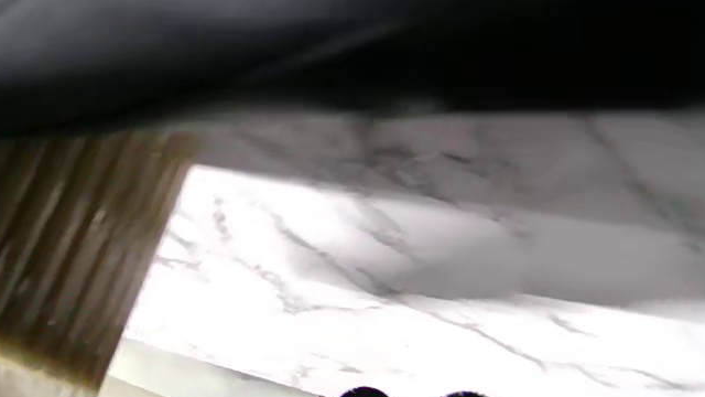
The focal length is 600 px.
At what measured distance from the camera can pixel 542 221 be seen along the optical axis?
140mm

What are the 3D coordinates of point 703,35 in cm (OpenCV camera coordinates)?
(4.0, -1.9, 8.4)

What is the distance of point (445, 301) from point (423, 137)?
83 mm

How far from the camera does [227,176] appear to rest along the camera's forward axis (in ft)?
0.52

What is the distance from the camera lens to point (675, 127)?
0.11 meters

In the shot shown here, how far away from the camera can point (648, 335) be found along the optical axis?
0.579 feet

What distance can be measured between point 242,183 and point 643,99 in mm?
91

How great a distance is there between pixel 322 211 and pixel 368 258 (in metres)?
0.03

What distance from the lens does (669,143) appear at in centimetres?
11.0

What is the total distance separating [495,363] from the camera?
0.762ft

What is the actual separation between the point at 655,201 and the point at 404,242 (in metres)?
0.06

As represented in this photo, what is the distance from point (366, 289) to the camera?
201 millimetres

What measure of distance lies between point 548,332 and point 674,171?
8.9 cm

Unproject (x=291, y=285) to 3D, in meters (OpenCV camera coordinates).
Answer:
(-0.023, 0.032, 0.220)

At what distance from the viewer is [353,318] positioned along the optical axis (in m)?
0.23

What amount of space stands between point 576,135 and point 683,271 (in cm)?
5.2

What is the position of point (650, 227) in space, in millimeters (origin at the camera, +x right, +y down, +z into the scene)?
(56, 6, 132)

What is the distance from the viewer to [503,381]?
0.814ft
